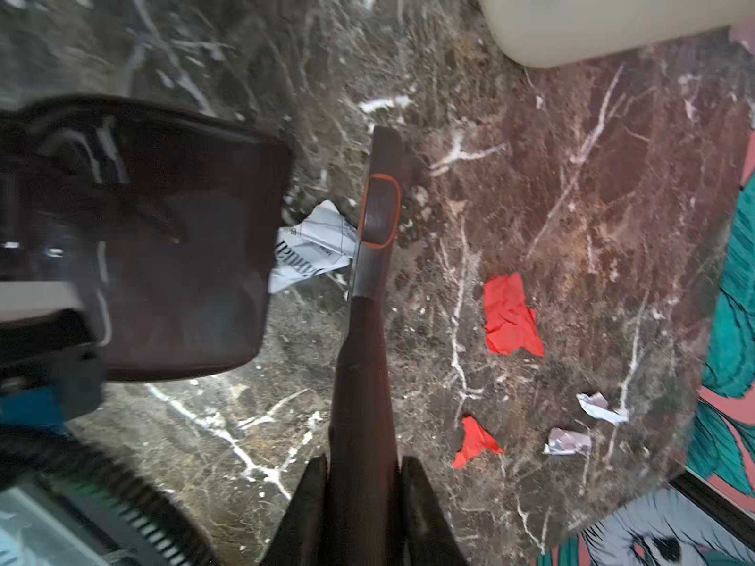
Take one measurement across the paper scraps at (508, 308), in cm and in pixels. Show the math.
Real span ≈ 7.9 cm
Opposite edges: (503, 276), (516, 350)
Span in the image = √((516 - 503)² + (350 - 276)²) = 75 px
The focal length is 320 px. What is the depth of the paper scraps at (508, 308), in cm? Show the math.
Depth = focal length · real span / span in the image = 320 · 7.9 / 75 = 33.7 cm
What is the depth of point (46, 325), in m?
0.11
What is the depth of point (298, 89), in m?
0.22
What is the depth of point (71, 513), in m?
0.28
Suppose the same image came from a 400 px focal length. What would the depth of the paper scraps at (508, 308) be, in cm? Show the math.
Depth = focal length · real span / span in the image = 400 · 7.9 / 75 = 42.1 cm
